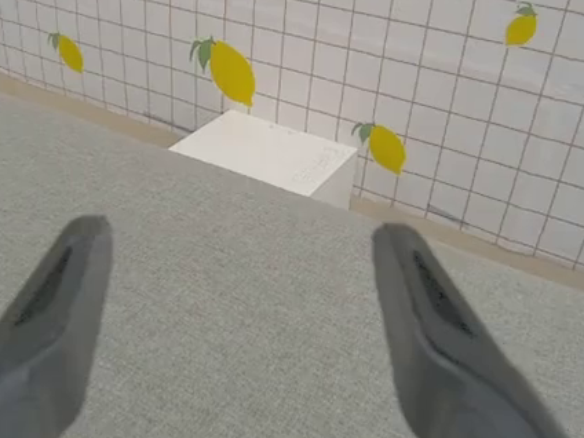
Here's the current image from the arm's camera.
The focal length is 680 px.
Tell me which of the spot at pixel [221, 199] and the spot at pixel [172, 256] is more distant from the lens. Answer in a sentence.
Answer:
In this photo, of the spot at pixel [221, 199] and the spot at pixel [172, 256], the more distant one is the spot at pixel [221, 199].
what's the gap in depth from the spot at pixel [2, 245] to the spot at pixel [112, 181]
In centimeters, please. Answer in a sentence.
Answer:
The difference in camera distance, the spot at pixel [112, 181] minus the spot at pixel [2, 245], is 7.8 cm.
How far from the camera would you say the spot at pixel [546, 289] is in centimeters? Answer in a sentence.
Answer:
From where the picture was taken, the spot at pixel [546, 289] is about 40.5 cm away.
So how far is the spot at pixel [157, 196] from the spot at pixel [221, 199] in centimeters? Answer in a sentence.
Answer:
The distance from the spot at pixel [157, 196] to the spot at pixel [221, 199] is 4.1 cm.
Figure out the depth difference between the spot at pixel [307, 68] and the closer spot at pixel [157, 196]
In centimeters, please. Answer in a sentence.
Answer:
The range offset of the spot at pixel [307, 68] beyond the spot at pixel [157, 196] is 52.6 cm.
